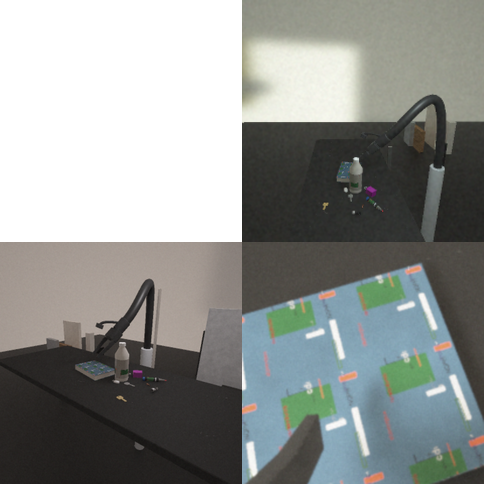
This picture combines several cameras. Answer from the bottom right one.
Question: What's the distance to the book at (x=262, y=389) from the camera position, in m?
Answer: 0.212 m.

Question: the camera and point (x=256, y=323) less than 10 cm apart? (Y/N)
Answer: N.

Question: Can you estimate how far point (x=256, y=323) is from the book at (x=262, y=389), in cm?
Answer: 4.4 cm.

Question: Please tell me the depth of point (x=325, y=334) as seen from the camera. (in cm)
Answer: 21.7 cm.

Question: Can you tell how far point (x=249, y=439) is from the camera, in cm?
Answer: 20.4 cm.

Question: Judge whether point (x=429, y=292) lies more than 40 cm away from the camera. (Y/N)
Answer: N.

